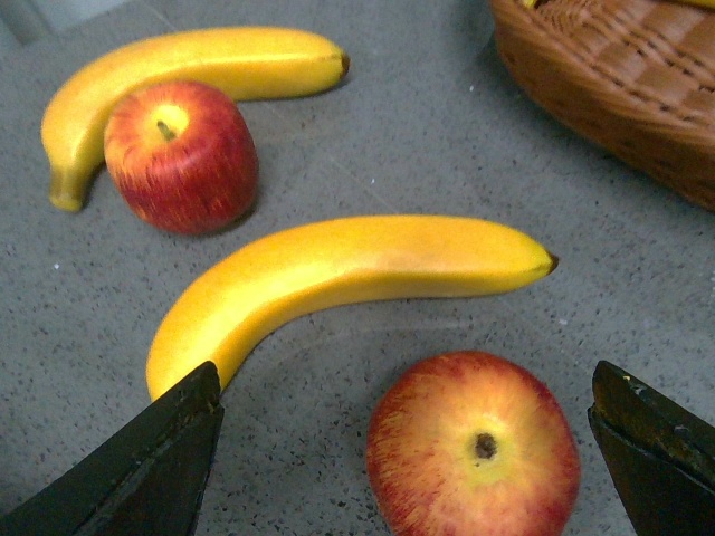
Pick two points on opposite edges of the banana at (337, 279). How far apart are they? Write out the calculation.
True span ≈ 16.0 cm
Opposite edges: (152, 343), (503, 224)
Apparent span = √((503 − 152)² + (343 − 224)²) = 371 px
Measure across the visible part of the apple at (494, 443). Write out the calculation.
True span ≈ 6.3 cm
Opposite edges: (366, 443), (574, 443)
Apparent span = 574 − 366 = 208 px
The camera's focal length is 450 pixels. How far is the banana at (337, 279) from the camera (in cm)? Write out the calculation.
Depth = focal length × true span ÷ apparent span = 450 × 16.0 ÷ 371 = 19.4 cm
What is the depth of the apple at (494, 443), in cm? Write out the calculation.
Depth = focal length × true span ÷ apparent span = 450 × 6.3 ÷ 208 = 13.6 cm
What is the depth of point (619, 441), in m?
0.085
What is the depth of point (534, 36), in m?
0.223
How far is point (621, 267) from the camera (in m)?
0.227
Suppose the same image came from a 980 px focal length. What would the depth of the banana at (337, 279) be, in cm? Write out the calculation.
Depth = focal length × true span ÷ apparent span = 980 × 16.0 ÷ 371 = 42.3 cm
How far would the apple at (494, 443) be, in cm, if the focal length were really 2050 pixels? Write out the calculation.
Depth = focal length × true span ÷ apparent span = 2050 × 6.3 ÷ 208 = 62.1 cm
